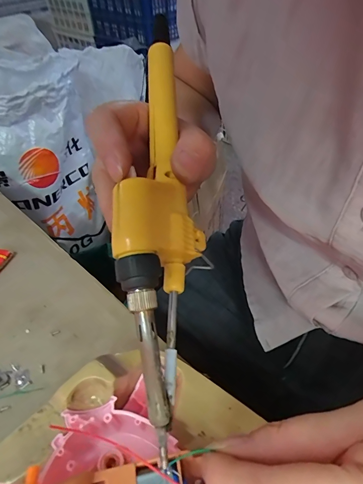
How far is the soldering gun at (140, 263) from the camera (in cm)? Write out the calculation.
Opposite edges: (161, 14), (161, 470)
True size ≈ 22.2 cm
Size in pixels = 470 − 14 = 456 px
Focal length ≈ 310 px
Depth = focal length × true size ÷ size in pixels = 310 × 22.2 ÷ 456 = 15.1 cm
